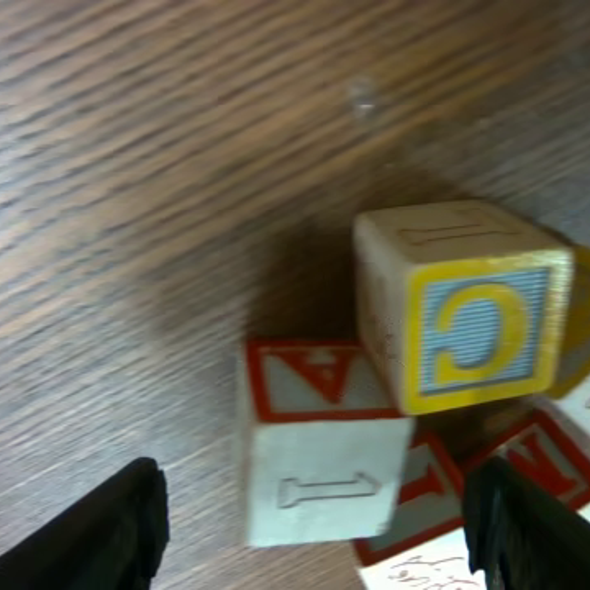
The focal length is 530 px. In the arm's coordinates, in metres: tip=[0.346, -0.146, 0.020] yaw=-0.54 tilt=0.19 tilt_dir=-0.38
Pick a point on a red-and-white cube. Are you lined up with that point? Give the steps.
Red-and-white cube: pixel (325, 428)
Going straight down, the gripper lands at: (318, 479)
Error right in the picture ≈ 0.001 m
Error up in the picture ≈ 0.011 m
Picture right, in the arm's axes = (cos(yaw), sin(yaw)) = (cos(-0.54), sin(-0.54)) = (0.858, -0.514)
Picture up, in the arm's axes = (-sin(yaw), cos(yaw)) = (0.514, 0.858)
Move = error right · picture right + error up · picture up = 0.001 · (0.858, -0.514) + 0.011 · (0.514, 0.858) = (0.007, 0.009) m
New position = tip + move = (0.346, -0.146) + (0.007, 0.009) = (0.353, -0.137) m
Length of the move = √(0.007² + 0.009²) = 0.011 m
Lined up (within 0.02 m)? 0.011 < 0.02, so yes
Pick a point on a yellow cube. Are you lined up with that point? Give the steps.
Yellow cube: pixel (462, 281)
Going straight down, the gripper lands at: (318, 479)
Error right in the picture ≈ 0.023 m
Error up in the picture ≈ 0.038 m
Picture right, in the arm's axes = (cos(yaw), sin(yaw)) = (cos(-0.54), sin(-0.54)) = (0.858, -0.514)
Picture up, in the arm's axes = (-sin(yaw), cos(yaw)) = (0.514, 0.858)
Move = error right · picture right + error up · picture up = 0.023 · (0.858, -0.514) + 0.038 · (0.514, 0.858) = (0.039, 0.021) m
New position = tip + move = (0.346, -0.146) + (0.039, 0.021) = (0.385, -0.125) m
Length of the move = √(0.039² + 0.021²) = 0.044 m
Lined up (within 0.02 m)? 0.044 ≥ 0.02, so no
